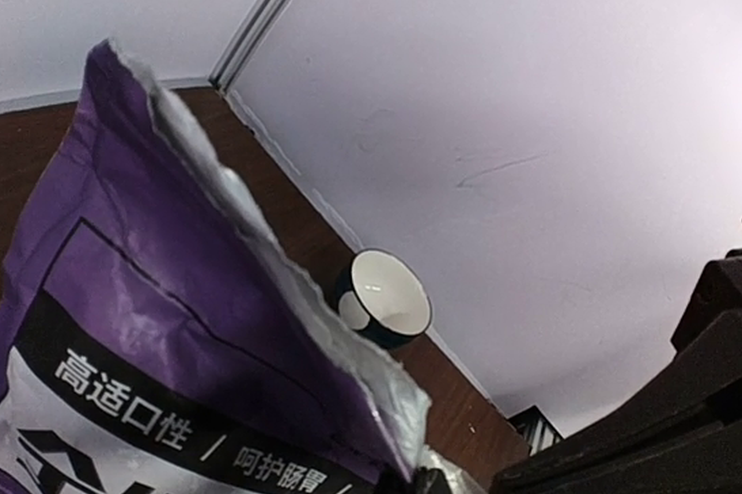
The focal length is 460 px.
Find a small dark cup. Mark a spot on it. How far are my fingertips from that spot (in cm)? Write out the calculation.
Where the fingertips would meet: at (412, 489), depth: about 9.3 cm
Small dark cup: at (378, 296), depth: about 50.7 cm
Ahead = object depth - fingertip depth = 50.7 - 9.3 = 41.4 cm
Right of the fingertips: about -3.3 cm
Down from the fingertips: about -0.4 cm
Straight-line distance = sqrt(ahead^2 + right^2 + down^2) = sqrt(41.4^2 + (-3.3)^2 + (-0.4)^2) = 41.5 cm
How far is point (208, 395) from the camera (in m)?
0.091
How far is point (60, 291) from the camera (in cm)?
7.4
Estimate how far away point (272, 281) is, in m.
0.087
